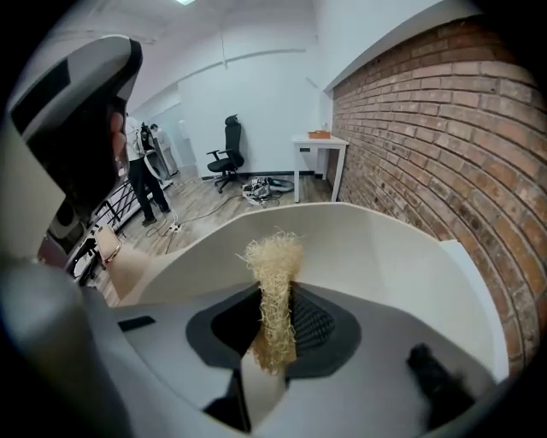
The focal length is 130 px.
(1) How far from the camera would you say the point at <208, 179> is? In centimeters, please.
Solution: Around 269.5cm
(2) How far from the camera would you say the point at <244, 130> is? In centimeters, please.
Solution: Around 199.1cm
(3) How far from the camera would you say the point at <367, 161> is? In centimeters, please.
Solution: Around 84.1cm
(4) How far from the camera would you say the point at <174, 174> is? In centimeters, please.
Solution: Around 349.8cm
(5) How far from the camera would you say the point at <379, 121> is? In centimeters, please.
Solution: Around 59.7cm
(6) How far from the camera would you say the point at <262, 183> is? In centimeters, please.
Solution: Around 193.9cm
